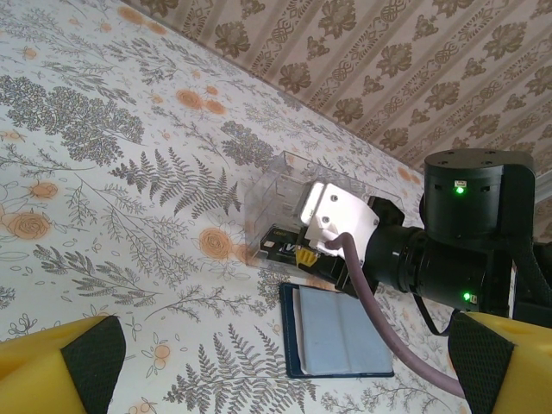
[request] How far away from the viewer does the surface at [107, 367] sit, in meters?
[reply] About 0.087 m
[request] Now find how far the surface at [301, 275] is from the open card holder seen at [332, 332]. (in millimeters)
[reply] About 78 mm
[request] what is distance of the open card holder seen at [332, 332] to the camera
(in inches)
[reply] About 15.5 in
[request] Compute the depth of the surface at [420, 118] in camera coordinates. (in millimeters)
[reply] About 744 mm
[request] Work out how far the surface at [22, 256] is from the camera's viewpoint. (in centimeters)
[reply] About 27.5 cm
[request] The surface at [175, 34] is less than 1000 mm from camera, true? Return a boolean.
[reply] True
